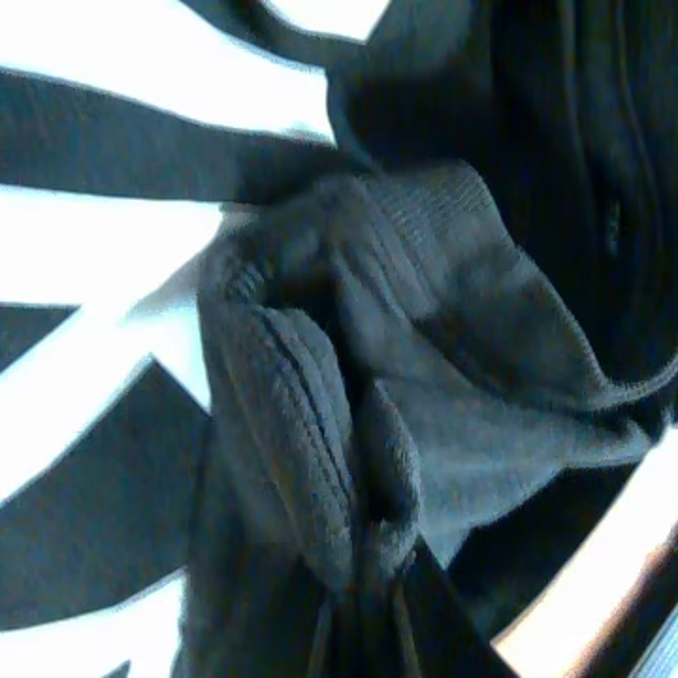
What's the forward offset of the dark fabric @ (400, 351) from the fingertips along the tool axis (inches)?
2.4 in
